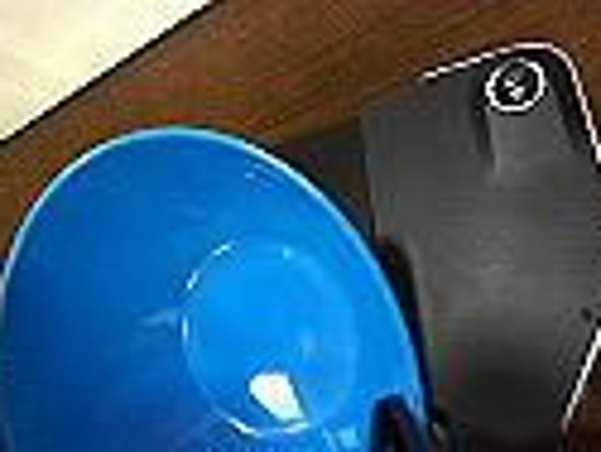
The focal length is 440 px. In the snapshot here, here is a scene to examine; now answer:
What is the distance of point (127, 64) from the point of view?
1042 millimetres

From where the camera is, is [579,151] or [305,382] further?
[579,151]

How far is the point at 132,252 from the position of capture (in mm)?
196

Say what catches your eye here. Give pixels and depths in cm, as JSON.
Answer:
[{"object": "blue bowl", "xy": [194, 300], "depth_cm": 21.0}]

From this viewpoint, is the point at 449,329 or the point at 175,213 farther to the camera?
the point at 449,329

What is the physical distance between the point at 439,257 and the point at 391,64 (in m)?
0.35

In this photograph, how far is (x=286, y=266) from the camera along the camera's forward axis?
0.19 meters

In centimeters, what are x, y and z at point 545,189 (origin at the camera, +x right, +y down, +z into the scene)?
(23.2, -3.4, 39.1)

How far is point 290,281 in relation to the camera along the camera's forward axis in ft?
0.62

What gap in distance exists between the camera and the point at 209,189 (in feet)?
0.60

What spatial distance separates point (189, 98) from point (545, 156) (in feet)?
2.32

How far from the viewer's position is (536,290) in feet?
1.23

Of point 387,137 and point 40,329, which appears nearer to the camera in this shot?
point 40,329

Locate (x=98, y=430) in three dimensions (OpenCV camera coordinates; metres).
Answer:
(-0.084, 0.086, 0.190)

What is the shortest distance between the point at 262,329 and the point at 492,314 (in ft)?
0.91

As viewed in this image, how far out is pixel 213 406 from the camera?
20.5 centimetres

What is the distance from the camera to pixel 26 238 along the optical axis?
181mm

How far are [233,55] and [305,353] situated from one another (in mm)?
817
